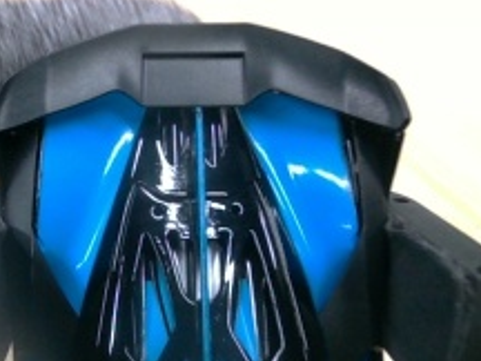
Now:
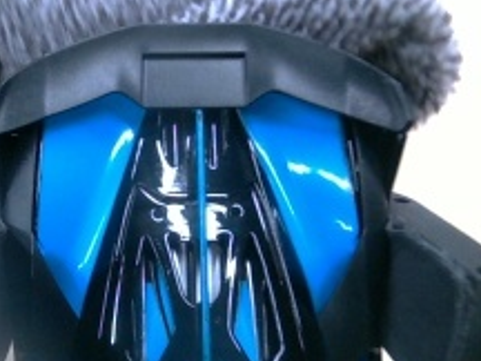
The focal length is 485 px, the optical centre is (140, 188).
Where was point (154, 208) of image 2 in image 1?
moved
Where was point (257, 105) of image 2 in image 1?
moved
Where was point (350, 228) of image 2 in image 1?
moved
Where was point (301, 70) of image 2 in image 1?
moved
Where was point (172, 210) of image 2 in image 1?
moved
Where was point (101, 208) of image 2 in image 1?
moved
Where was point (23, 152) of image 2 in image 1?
moved
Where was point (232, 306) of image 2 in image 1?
moved
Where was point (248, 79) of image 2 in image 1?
moved
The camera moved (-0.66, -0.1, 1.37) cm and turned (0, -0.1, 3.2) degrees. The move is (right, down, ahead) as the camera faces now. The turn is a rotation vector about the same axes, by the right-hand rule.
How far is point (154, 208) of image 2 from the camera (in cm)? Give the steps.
In image 1: it moved, so can't triangulate
Estimated depth ≈ 7.7 cm
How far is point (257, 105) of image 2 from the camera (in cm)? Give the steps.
In image 1: it moved, so can't triangulate
Estimated depth ≈ 7.8 cm
